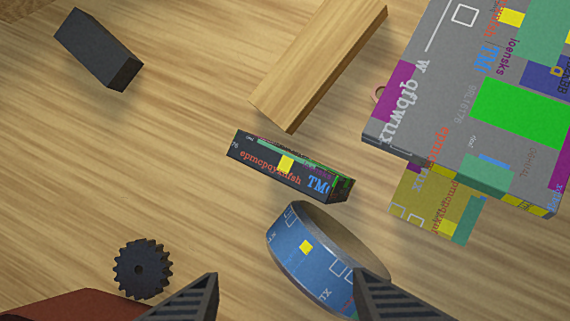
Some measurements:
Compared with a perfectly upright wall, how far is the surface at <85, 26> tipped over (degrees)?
90

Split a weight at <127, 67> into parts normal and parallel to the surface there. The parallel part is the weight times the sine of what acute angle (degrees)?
89

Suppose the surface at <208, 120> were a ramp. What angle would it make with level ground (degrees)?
0

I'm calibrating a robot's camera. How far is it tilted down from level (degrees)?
75

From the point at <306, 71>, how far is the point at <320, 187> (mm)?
111

